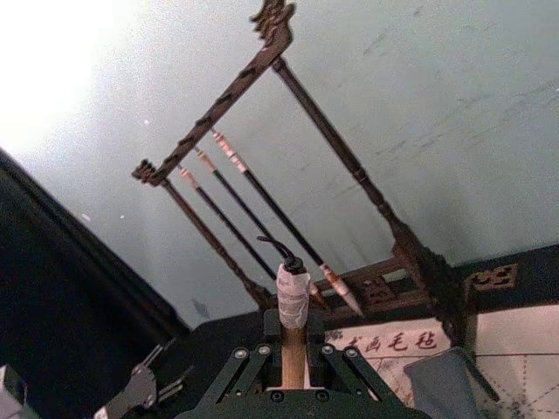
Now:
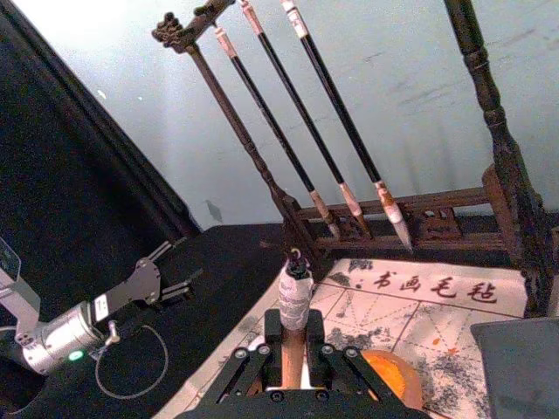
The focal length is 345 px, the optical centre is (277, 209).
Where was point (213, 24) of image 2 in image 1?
[179, 166]
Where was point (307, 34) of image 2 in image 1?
[247, 169]
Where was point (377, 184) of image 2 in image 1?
[322, 266]
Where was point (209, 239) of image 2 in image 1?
[197, 336]
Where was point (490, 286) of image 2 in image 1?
[430, 334]
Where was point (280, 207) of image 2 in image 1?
[254, 296]
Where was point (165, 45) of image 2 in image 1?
[143, 182]
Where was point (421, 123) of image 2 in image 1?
[353, 210]
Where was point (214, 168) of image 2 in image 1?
[195, 268]
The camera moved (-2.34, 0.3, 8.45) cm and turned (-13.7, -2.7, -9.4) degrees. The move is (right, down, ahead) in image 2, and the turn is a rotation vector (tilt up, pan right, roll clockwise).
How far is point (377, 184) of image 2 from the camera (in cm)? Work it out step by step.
In image 1: (322, 266)
Lens distortion: small
With the camera's turn undone = (322, 266) rotated by (13.7, 2.7, 9.4) degrees = (335, 191)
Parallax in x = 335 − 377 = -42 px
Pixels from centre = 335 − 277 = 58 px
Depth = (focal length × move right − pixels from centre × move ahead) ÷ parallax = (345 × (-2.34) − 58 × 8.45) ÷ (-42) = (-807.3 − 490.1) ÷ (-42) = -1297.4 ÷ (-42) = 30.9 cm
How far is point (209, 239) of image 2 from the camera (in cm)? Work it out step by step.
In image 1: (197, 336)
Lens distortion: small
With the camera's turn undone = (197, 336) rotated by (13.7, 2.7, 9.4) degrees = (206, 236)
Parallax in x = 206 − 209 = -3 px, too small to triangulate
Depth ≈ 89.5 cm
